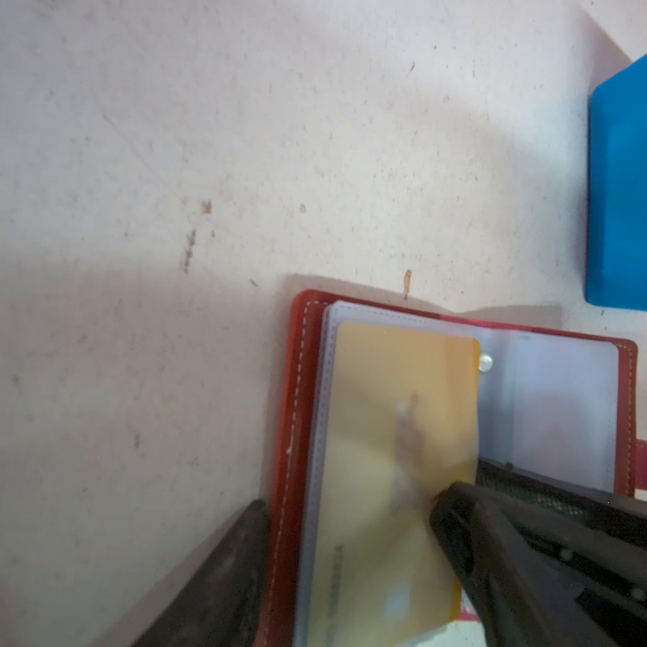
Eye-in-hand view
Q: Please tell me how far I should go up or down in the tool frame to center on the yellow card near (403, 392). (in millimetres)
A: The gripper should go 21 millimetres up.
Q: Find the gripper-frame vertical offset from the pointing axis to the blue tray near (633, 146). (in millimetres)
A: Move the gripper 78 millimetres up.
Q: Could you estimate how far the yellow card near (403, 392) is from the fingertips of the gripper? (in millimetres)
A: Estimated at 34 millimetres.
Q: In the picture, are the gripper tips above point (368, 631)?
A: Yes.
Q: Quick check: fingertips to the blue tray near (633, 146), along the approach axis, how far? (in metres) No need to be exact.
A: 0.13 metres.
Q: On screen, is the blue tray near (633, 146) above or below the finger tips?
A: In the photo, the blue tray near (633, 146) is above the finger tips.
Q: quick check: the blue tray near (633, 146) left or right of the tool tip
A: Right!
